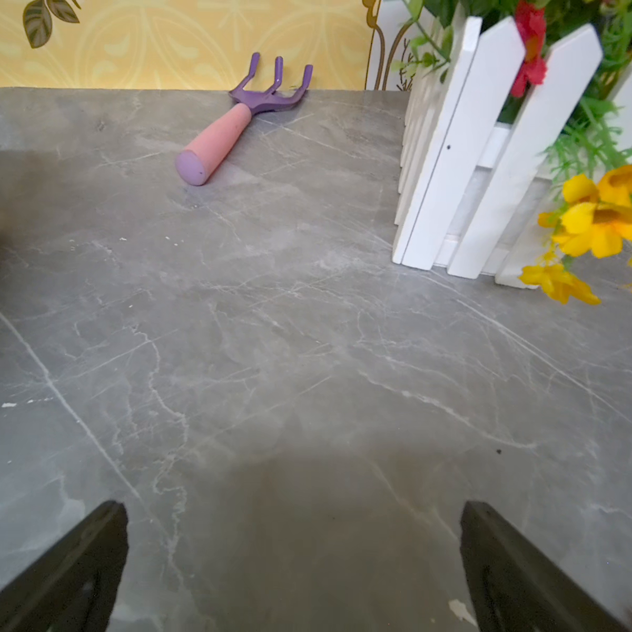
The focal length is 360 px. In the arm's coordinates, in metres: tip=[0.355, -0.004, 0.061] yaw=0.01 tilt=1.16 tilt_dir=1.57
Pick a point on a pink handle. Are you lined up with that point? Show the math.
Pink handle: pixel (231, 131)
Going straight down, the gripper lands at: (283, 557)
Offset right in the picture ≈ -0.051 m
Offset up in the picture ≈ 0.287 m
Picture right, in the arm's axes = (cos(yaw), sin(yaw)) = (cos(0.01), sin(0.01)) = (1.000, 0.010)
Picture up, in the arm's axes = (-sin(yaw), cos(yaw)) = (-0.010, 1.000)
Move = offset right × picture right + offset up × picture up = -0.051 × (1.000, 0.010) + 0.287 × (-0.010, 1.000) = (-0.054, 0.286) m
Goal = tip + move = (0.355, -0.004) + (-0.054, 0.286) = (0.301, 0.282) m
Length of the move = √((-0.054)² + 0.286²) = 0.291 m
Lined up (within 0.02 m)? 0.291 ≥ 0.02, so no
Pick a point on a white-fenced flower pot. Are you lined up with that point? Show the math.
White-fenced flower pot: pixel (484, 164)
Going straight down, the gripper lands at: (283, 557)
Offset right in the picture ≈ 0.096 m
Offset up in the picture ≈ 0.149 m
Picture right, in the arm's axes = (cos(yaw), sin(yaw)) = (cos(0.01), sin(0.01)) = (1.000, 0.010)
Picture up, in the arm's axes = (-sin(yaw), cos(yaw)) = (-0.010, 1.000)
Move = offset right × picture right + offset up × picture up = 0.096 × (1.000, 0.010) + 0.149 × (-0.010, 1.000) = (0.095, 0.150) m
Goal = tip + move = (0.355, -0.004) + (0.095, 0.150) = (0.450, 0.146) m
Length of the move = √(0.095² + 0.150²) = 0.178 m
Lined up (within 0.02 m)? 0.178 ≥ 0.02, so no
